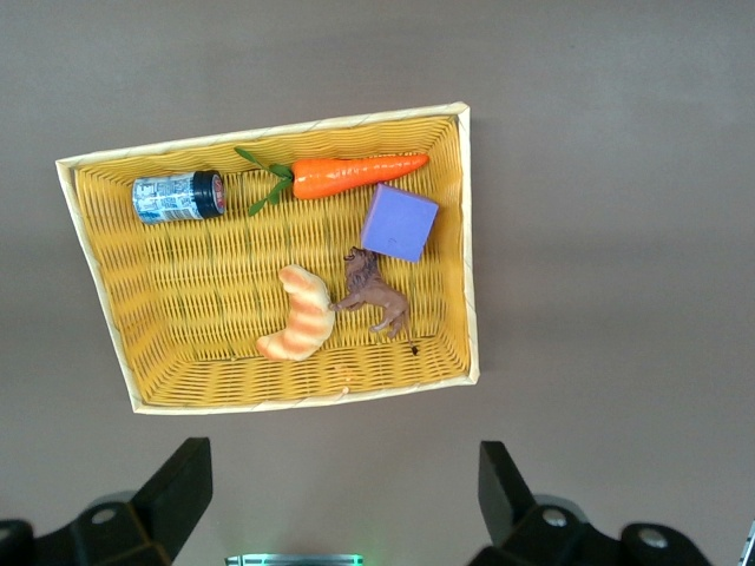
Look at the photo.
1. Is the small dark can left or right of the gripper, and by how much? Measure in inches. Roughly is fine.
7 inches to the left
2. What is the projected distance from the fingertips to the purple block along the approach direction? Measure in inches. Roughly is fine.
around 12 inches
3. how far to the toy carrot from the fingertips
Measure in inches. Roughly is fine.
around 13 inches
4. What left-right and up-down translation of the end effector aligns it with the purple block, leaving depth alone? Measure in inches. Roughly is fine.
1 inch to the right, 3 inches up
